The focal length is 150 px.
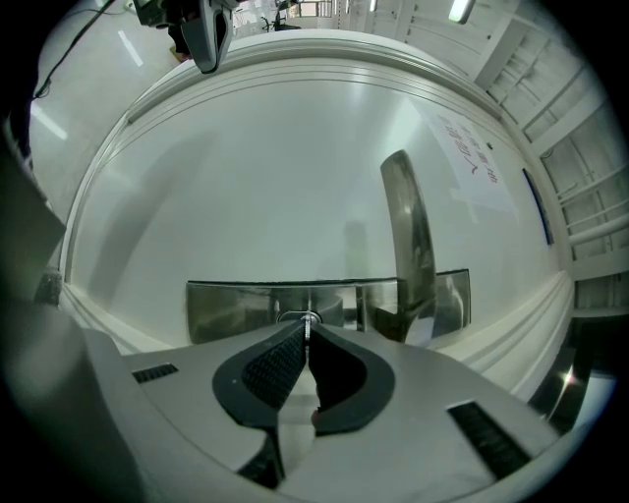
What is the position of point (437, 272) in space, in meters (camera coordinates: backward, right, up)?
(-0.139, 0.142, -0.027)

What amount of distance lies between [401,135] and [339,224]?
0.202m

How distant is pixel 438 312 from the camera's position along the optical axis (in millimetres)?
125

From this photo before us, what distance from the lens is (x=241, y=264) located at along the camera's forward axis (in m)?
0.142

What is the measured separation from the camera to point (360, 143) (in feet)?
0.584

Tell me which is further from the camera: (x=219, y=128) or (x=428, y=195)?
(x=219, y=128)

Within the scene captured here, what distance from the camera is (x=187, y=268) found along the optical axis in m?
0.141

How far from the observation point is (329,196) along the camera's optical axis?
6.25 inches

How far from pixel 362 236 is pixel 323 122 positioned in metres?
0.192

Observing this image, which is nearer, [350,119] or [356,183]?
[356,183]

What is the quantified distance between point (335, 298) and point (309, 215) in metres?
0.087

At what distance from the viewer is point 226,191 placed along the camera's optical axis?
162mm

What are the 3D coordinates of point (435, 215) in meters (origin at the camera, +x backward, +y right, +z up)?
(-0.154, 0.155, 0.043)

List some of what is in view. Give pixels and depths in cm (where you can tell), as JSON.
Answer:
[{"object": "key", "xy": [310, 320]}, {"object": "lock", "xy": [231, 308], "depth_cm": 12.6}]

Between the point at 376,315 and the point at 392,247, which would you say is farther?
the point at 392,247

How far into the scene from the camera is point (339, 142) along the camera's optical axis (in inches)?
7.00

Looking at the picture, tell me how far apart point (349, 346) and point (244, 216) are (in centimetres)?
15.5

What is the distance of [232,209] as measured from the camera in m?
0.156
